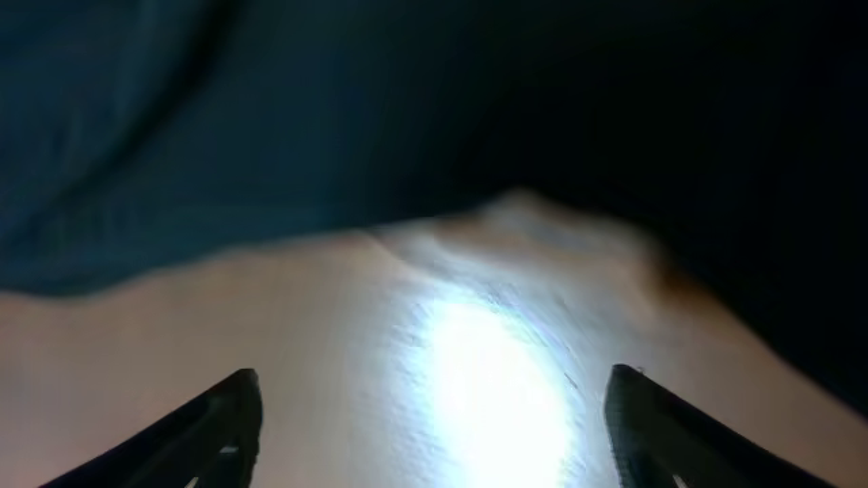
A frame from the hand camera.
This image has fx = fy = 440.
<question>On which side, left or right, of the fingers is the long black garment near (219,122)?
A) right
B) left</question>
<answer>B</answer>
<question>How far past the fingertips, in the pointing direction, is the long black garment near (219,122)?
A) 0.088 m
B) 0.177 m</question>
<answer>A</answer>
